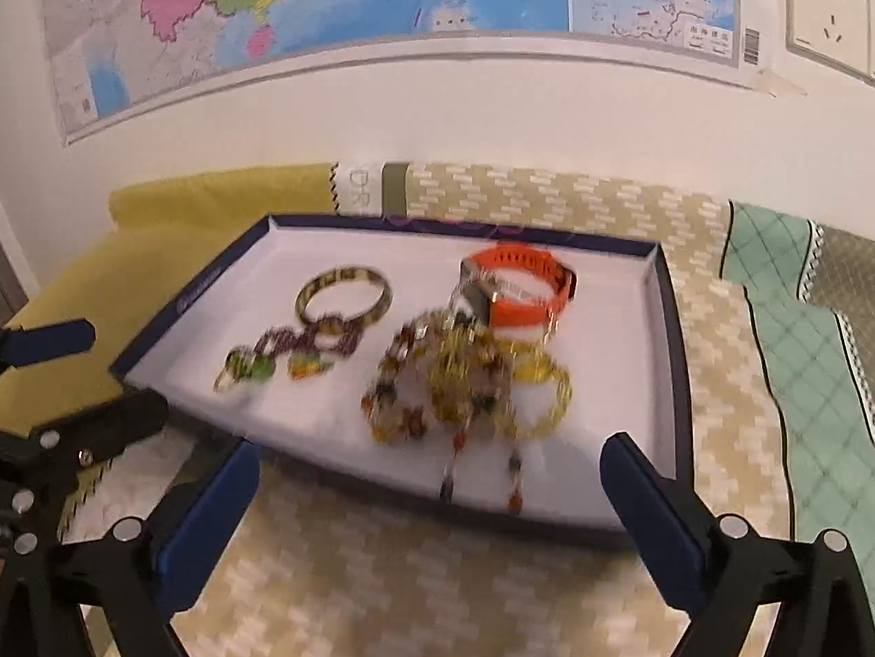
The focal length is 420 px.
**Question:** From the camera's view, to catch the map before it topples sideways into the orange watch, put the support on its left or right side? Answer in JSON.
**Answer:** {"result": "right"}

**Question:** Exchanging the orange watch with the map, does the map travel toward the image's right or left side? Answer in JSON.
**Answer:** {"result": "right"}

**Question:** With a dark bar growing down from the image's top, would the map stay uncovered longer than the orange watch? Answer in JSON.
**Answer:** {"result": "no"}

